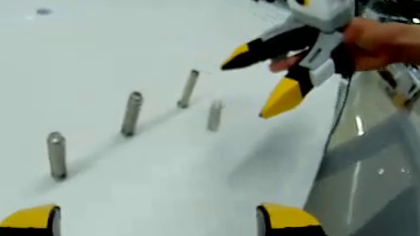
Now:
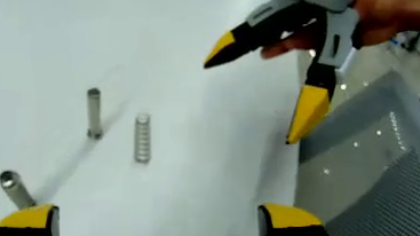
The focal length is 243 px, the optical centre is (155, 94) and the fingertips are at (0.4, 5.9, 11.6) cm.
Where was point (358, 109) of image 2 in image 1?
[367, 140]
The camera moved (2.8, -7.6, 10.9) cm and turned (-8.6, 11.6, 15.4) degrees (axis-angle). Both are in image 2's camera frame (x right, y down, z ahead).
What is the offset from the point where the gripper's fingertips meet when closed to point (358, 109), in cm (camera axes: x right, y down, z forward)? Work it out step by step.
In image 1: (367, 140)
Lens distortion: too large to triangulate
Depth by eye ≈ 21.9 cm
Right of the camera ≈ 24.8 cm
Down from the camera ≈ 1.8 cm
Offset = (right, down, depth) - fingertips = (24.8, 1.8, 21.9) - (0.4, 5.9, 11.6) = (24.4, -4.1, 10.3) cm
Is that point where the fingertips would close? no
